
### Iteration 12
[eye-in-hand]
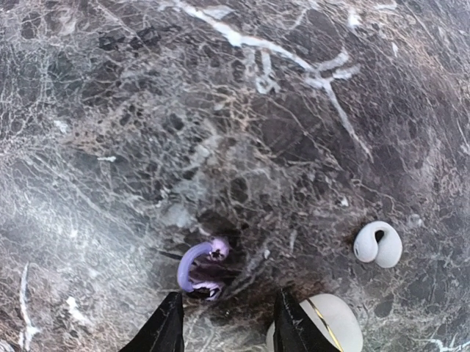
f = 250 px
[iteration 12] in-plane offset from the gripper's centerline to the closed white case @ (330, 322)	0.046 metres right, 0.013 metres down.

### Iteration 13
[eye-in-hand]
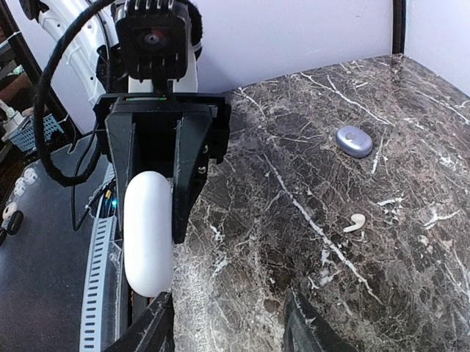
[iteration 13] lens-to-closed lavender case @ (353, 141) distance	0.342 metres.
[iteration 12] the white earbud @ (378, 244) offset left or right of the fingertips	0.077 metres right.
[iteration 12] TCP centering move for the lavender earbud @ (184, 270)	0.019 metres left, 0.005 metres up.
